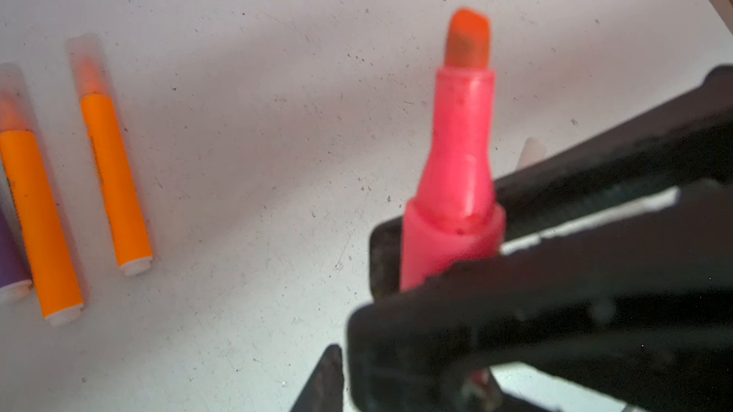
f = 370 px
Prompt: If the hand keeps moving straight where it points, how far until the fingertips are level with the printed orange pen at (3, 79)?
[1] 5.6 inches
[2] 10.4 inches
Response: 1

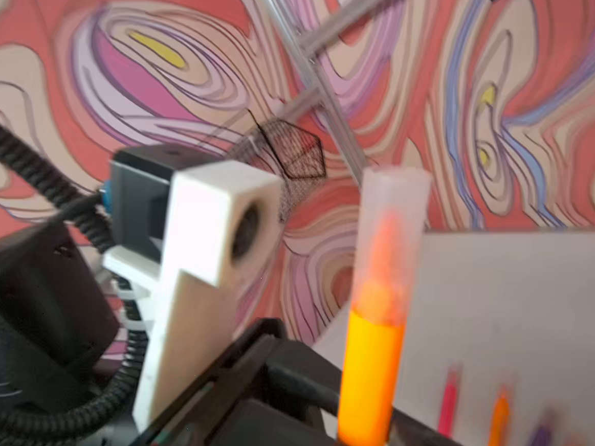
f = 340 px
Prompt: If the hand keeps moving straight where it points, how far until the fingertips are level with the translucent pen cap, in inches?
Response: 0.5 inches.

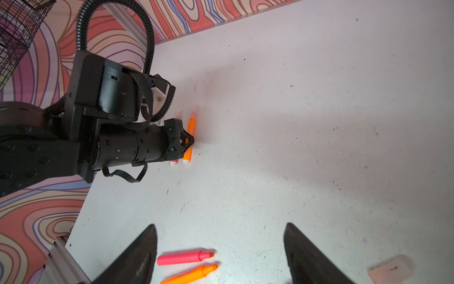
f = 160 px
Prompt: If the hand keeps moving straight where it points, how far until the fingertips are level with the orange pen at (199, 272)?
[1] 2.0 inches
[2] 3.1 inches
Response: 2

